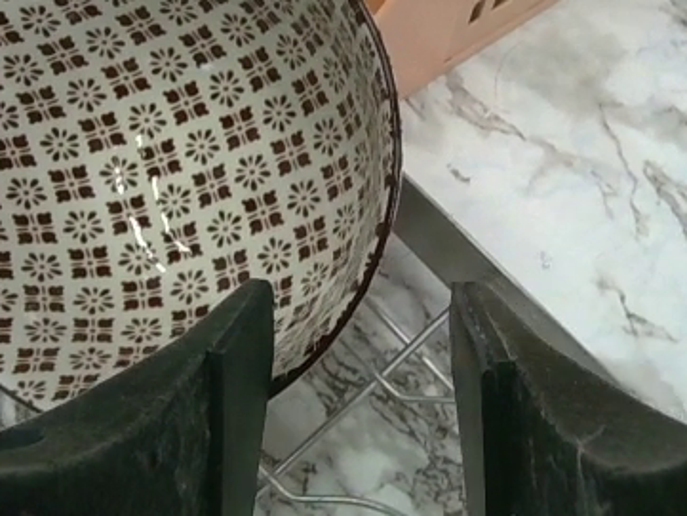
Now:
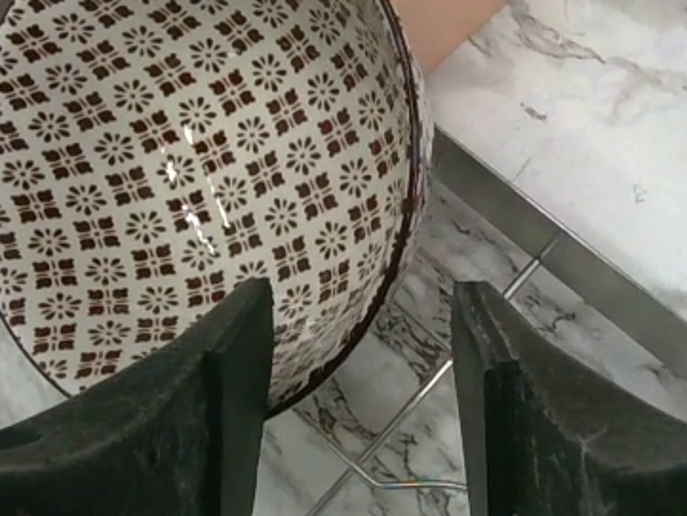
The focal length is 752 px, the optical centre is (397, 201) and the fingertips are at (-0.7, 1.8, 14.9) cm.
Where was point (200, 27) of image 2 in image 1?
[164, 36]
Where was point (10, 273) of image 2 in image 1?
out of view
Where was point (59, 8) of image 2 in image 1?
out of view
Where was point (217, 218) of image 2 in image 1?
[158, 224]
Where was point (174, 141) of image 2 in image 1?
[120, 144]
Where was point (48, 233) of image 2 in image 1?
out of view
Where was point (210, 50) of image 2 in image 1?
[170, 59]
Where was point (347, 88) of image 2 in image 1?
[304, 112]
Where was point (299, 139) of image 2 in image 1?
[250, 156]
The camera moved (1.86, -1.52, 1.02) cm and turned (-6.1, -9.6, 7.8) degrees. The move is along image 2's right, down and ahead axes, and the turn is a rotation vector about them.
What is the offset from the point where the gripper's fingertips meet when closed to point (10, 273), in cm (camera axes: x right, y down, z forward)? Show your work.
In image 1: out of view, so can't triangulate
Depth ≈ 17.4 cm
Right of the camera = (x - centre x) × depth / focal length = (10 - 397) × 17.4 / 752 = -9.0 cm
Down from the camera = (y - centre y) × depth / focal length = (273 - 201) × 17.4 / 752 = 1.7 cm
Offset = (right, down, depth) - fingertips = (-9.0, 1.7, 17.4) - (-0.7, 1.8, 14.9) = (-8.3, -0.1, 2.5) cm
If I closed now, would that point be between the fingertips? no
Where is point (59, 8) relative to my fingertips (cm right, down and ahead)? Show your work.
In image 1: out of view, so can't triangulate
Depth ≈ 17.5 cm
Right of the camera = (x - centre x) × depth / focal length = (59 - 397) × 17.5 / 752 = -7.9 cm
Down from the camera = (y - centre y) × depth / focal length = (8 - 201) × 17.5 / 752 = -4.5 cm
Offset = (right, down, depth) - fingertips = (-7.9, -4.5, 17.5) - (-0.7, 1.8, 14.9) = (-7.2, -6.3, 2.6) cm
If I closed now, would that point be between the fingertips? no
